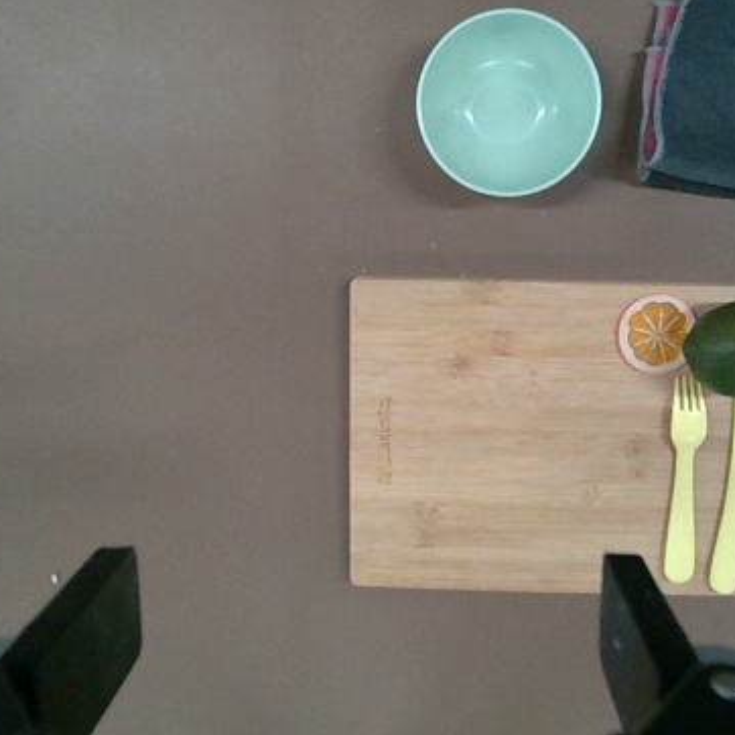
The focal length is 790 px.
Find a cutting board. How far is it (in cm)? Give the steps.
Location: (512, 455)
Edge pixels: (573, 592), (578, 283)
Apparent size = √((578 − 573)² + (592 − 283)²) = 309 px
True size ≈ 23.8 cm
Distance from the camera = focal length × true size / apparent size = 790 × 23.8 / 309 = 60.8 cm
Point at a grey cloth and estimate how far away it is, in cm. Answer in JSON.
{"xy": [723, 124], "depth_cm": 54.0}
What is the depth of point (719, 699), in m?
0.10
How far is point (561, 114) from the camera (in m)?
0.54
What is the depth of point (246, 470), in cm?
60.9
